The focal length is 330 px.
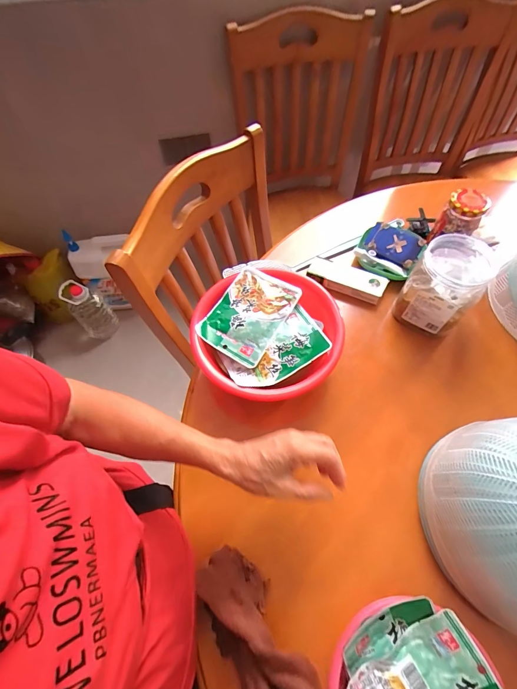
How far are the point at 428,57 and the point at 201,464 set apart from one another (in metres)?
1.395

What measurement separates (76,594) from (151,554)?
0.134 metres

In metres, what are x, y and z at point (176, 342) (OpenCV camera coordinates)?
(-0.155, -0.004, 0.628)

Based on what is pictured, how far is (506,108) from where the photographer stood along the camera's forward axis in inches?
49.36

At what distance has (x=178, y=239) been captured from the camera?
2.015ft

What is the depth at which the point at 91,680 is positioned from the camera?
206mm

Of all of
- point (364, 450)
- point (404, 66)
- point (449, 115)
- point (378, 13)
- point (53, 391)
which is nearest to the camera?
point (53, 391)

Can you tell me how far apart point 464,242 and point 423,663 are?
53.8 cm

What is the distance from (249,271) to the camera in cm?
56.1

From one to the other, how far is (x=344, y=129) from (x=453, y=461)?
1.215 metres

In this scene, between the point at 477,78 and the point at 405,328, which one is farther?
the point at 477,78

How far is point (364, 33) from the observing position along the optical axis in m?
0.957

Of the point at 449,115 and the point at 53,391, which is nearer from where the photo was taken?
the point at 53,391

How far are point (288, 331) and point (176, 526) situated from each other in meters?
0.301

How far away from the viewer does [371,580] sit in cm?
40.6

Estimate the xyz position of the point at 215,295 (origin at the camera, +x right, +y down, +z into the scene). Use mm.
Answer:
(-70, -81, 547)

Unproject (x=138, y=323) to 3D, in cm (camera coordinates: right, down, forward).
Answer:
(-52.7, -9.5, 146.3)

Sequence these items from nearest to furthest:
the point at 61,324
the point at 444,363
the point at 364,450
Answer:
the point at 364,450 → the point at 444,363 → the point at 61,324

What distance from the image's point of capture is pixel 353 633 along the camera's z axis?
1.143 feet

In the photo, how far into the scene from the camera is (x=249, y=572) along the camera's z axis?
0.402 meters

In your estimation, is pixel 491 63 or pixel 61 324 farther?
pixel 61 324

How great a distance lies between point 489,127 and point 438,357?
1.282 metres

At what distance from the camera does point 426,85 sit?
3.662ft
